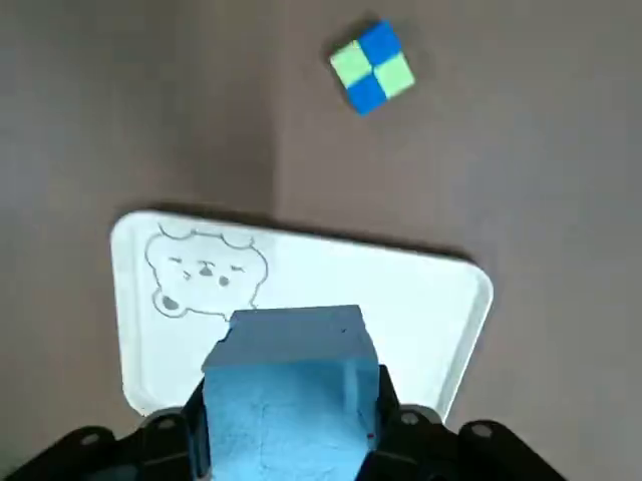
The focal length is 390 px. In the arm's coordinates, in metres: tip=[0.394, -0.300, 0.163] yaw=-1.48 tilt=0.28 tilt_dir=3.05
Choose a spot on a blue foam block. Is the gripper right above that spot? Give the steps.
Blue foam block: at (291, 386)
Going straight down, the gripper lands at: (301, 378)
Offset right in the picture ≈ 0.001 m
Offset up in the picture ≈ 0.022 m, ignoring height (the point only appears below the landing spot because of the viewpoint)
Picture right, in the arm's axes = (cos(yaw), sin(yaw)) = (cos(-1.48), sin(-1.48)) = (0.091, -0.996)
Picture up, in the arm's axes = (-sin(yaw), cos(yaw)) = (0.996, 0.091)
Move = offset right × picture right + offset up × picture up = 0.001 × (0.091, -0.996) + 0.022 × (0.996, 0.091) = (0.022, 0.001) m
Target = tip + move = (0.394, -0.300) + (0.022, 0.001) = (0.416, -0.299) m
Distance to move = √(0.022² + 0.001²) = 0.022 m
Lined up (within 0.02 m)? 0.022 ≥ 0.02, so no
